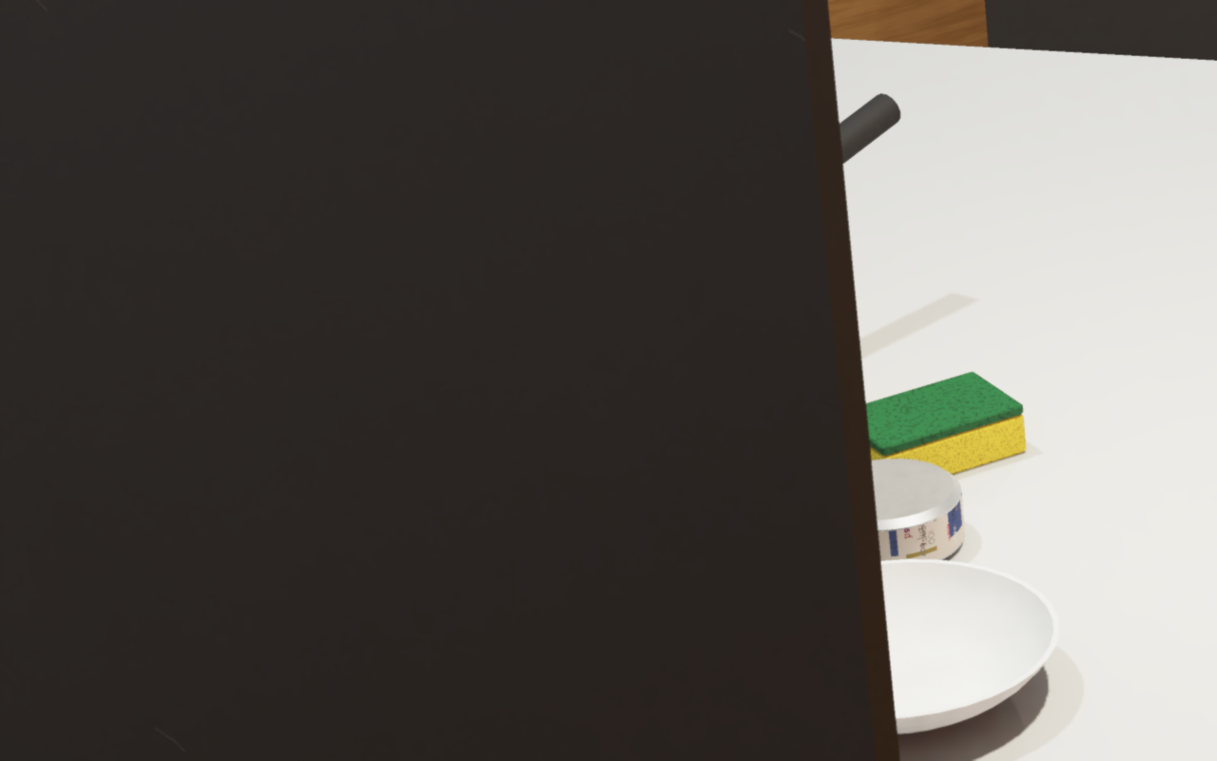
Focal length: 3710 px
- If I'm looking through this camera, how far away is the spot at <1033, 632>? Reply in plain English.
- It's about 6.4 feet away.
- please estimate depth for the sponge at <948, 424>
Reply in plain English.
- Roughly 7.1 feet from the viewpoint.
- Distance of the spot at <1024, 167> from the lens? Reply in plain English.
- Close to 8.5 feet.
- Ranking the spot at <963, 667> and the spot at <894, 358> by distance from the camera, which comes out farther? Reply in plain English.
- It's the spot at <894, 358>.
